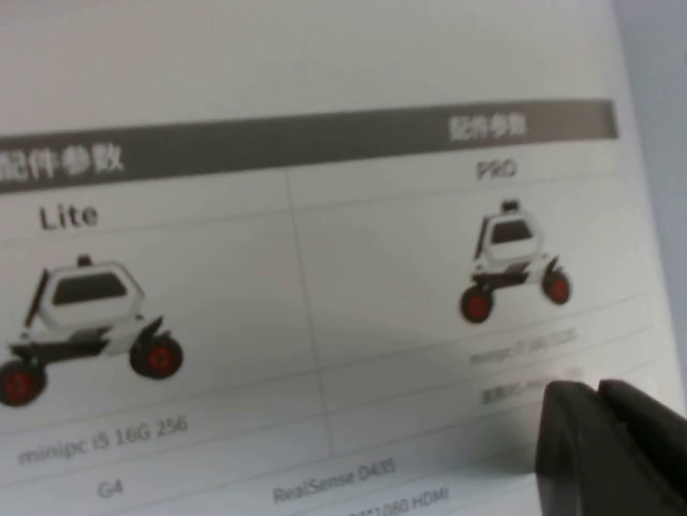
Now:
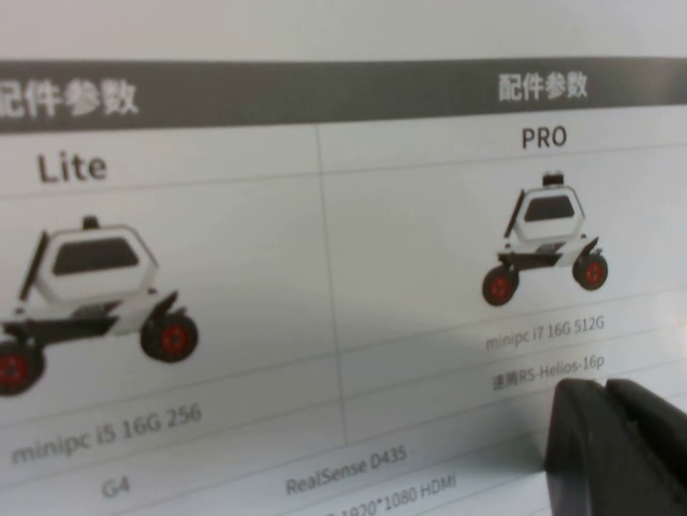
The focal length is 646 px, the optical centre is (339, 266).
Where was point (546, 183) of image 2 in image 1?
[505, 209]
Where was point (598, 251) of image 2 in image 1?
[559, 268]
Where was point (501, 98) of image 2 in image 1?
[453, 137]
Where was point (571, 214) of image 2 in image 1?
[531, 236]
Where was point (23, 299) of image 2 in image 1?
[27, 325]
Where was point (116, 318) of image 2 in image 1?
[108, 341]
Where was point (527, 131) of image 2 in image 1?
[481, 165]
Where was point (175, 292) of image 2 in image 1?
[160, 318]
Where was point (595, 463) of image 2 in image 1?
on the gripper
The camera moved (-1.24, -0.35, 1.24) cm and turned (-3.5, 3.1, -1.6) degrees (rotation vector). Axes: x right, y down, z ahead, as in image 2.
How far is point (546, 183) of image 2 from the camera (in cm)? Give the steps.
Match in image 1: (505, 209)
Lens distortion: small
Without the rotation = (505, 209) rotated by (3.5, -3.1, 1.6) degrees = (471, 174)
Disparity in x = 471 - 546 = -75 px
Pixels from centre = 471 - 339 = 132 px
Depth = (focal length × move right - pixels from centre × move ahead) / disparity = (646 × (-1.24) - 132 × 1.24) / (-75) = (-801.04 - 163.68) / (-75) = -964.72 / (-75) = 12.9 cm
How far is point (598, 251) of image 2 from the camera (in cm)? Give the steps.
Match in image 1: (559, 268)
Lens distortion: small
Without the rotation = (559, 268) rotated by (3.5, -3.1, 1.6) degrees = (521, 234)
Disparity in x = 521 - 598 = -77 px
Pixels from centre = 521 - 339 = 182 px
Depth = (focal length × move right - pixels from centre × move ahead) / disparity = (646 × (-1.24) - 182 × 1.24) / (-77) = (-801.04 - 225.68) / (-77) = -1026.72 / (-77) = 13.3 cm
